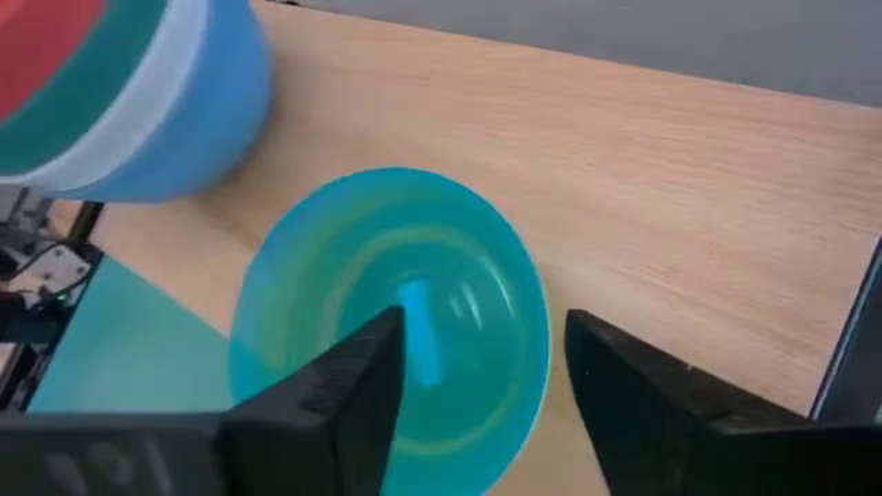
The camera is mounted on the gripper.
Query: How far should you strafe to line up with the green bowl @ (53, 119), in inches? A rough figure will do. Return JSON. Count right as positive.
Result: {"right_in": -7}
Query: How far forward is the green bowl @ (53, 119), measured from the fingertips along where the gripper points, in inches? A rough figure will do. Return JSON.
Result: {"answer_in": 3}
